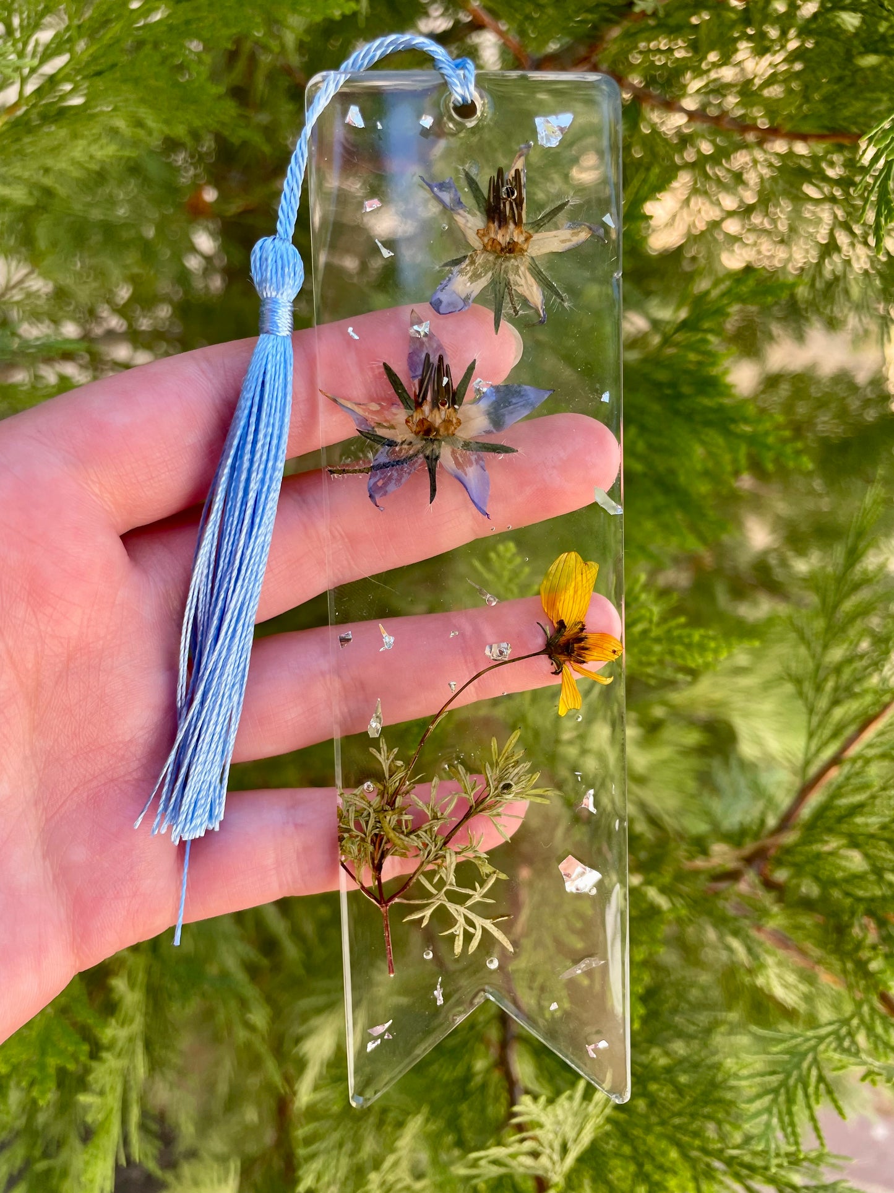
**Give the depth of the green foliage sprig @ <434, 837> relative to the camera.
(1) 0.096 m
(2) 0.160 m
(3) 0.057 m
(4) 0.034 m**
2

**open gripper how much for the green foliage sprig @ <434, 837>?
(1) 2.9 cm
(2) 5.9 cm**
1

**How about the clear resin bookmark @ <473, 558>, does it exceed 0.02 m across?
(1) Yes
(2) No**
1

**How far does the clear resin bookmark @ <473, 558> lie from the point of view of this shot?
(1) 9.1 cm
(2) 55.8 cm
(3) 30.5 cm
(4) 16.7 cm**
4

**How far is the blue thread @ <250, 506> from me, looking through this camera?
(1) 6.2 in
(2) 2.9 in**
1

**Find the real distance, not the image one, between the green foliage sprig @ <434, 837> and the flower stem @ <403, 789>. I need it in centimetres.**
0.8 cm

